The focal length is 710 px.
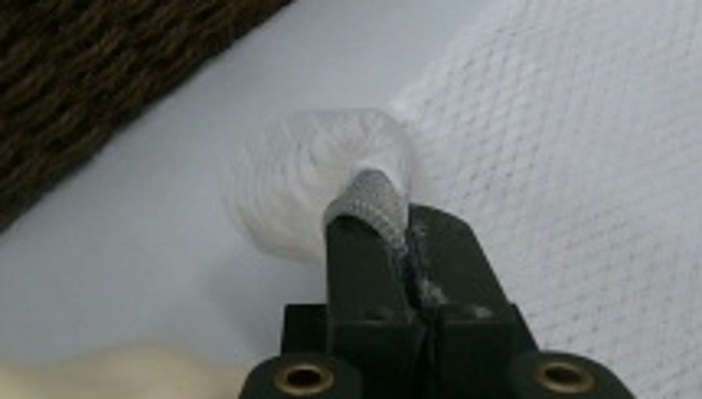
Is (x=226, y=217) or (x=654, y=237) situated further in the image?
(x=226, y=217)

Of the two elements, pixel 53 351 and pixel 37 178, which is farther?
pixel 37 178

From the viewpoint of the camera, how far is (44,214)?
0.286m

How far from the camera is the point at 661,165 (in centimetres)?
22.7

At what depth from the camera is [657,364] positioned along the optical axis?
0.632 feet

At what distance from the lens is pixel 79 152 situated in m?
0.286

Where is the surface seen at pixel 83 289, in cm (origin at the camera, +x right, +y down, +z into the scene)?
(-9.9, 3.3, 26.0)

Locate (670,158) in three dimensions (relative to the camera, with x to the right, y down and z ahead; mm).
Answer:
(102, -13, 227)

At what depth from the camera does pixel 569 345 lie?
7.96 inches

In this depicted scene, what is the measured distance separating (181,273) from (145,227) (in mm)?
28

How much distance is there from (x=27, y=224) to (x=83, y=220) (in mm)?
26

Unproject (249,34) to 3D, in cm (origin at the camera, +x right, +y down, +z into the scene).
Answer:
(-4.4, -7.1, 31.3)

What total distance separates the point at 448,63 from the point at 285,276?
104mm

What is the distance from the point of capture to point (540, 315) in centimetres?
20.9

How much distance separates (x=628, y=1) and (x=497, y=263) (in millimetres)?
119

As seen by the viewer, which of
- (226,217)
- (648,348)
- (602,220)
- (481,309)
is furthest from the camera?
(226,217)

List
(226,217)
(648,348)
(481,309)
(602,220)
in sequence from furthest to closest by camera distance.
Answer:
1. (226,217)
2. (602,220)
3. (648,348)
4. (481,309)

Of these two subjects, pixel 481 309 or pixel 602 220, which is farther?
pixel 602 220

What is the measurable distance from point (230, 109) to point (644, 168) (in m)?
0.159

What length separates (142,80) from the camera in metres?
0.286

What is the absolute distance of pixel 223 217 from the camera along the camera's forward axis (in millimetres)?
262

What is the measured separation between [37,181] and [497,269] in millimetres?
183

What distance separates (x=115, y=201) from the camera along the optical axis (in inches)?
11.03
